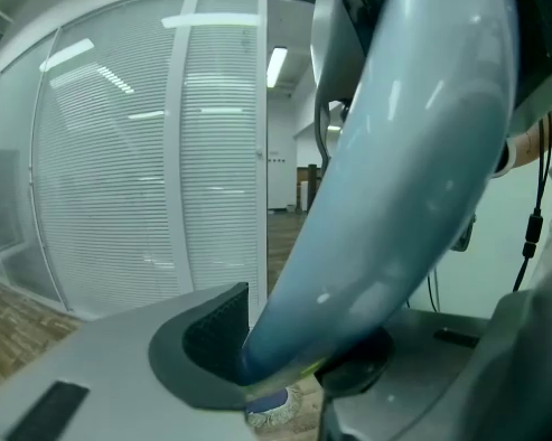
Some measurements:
What's the range from the camera to the spot at pixel column 273, row 116?
=> ~393.8 cm.
How far do you reckon the spot at pixel column 221, row 208 is from the spot at pixel column 225, row 270?
=> ~35.4 cm.
Camera-to-spot at pixel column 221, row 208 range?
=> ~83.2 cm.
Estimate how far the spot at pixel column 140, row 142 lies from the spot at pixel column 265, row 153 in the physical scene.
=> ~65.5 cm.
The spot at pixel column 127, row 290 — depth?
=> ~79.9 cm.
What depth does the camera see the spot at pixel column 256, row 133 at?
=> ~78.0 cm.
Tell me the distance between the camera and the spot at pixel column 265, row 153.
=> ~81.7 cm.
depth of the spot at pixel column 140, row 142
=> ~64.2 cm.
